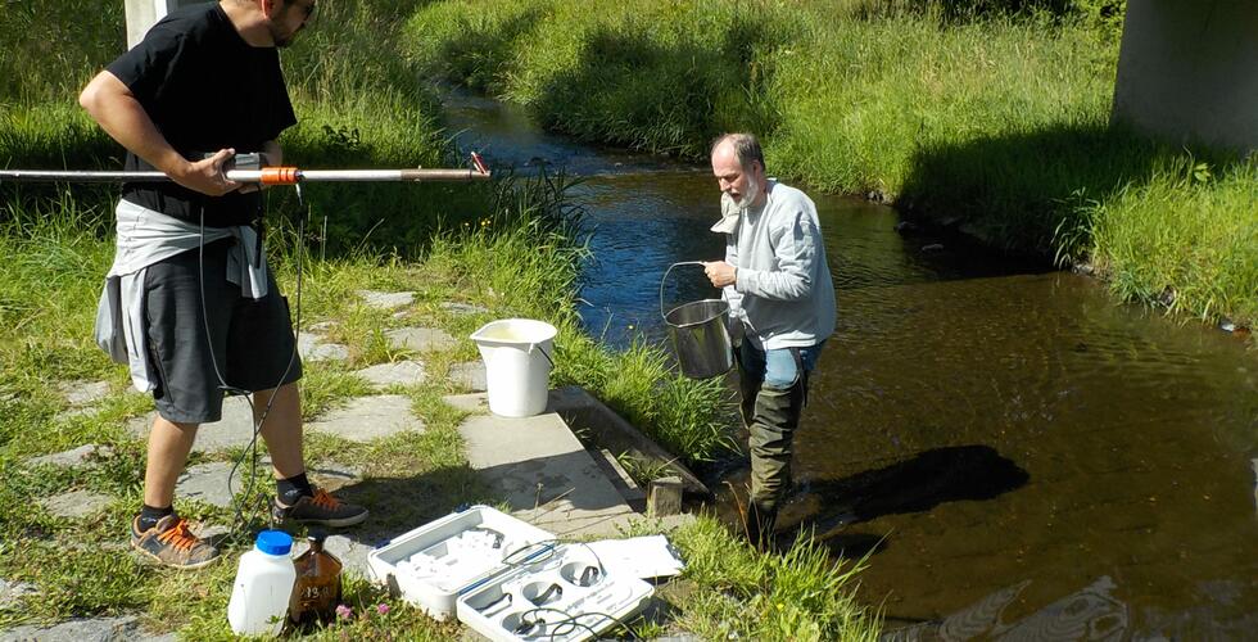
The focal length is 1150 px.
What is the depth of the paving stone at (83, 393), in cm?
523.8
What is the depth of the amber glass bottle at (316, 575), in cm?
341.2
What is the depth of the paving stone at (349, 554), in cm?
392.2
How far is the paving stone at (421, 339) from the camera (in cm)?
612.1
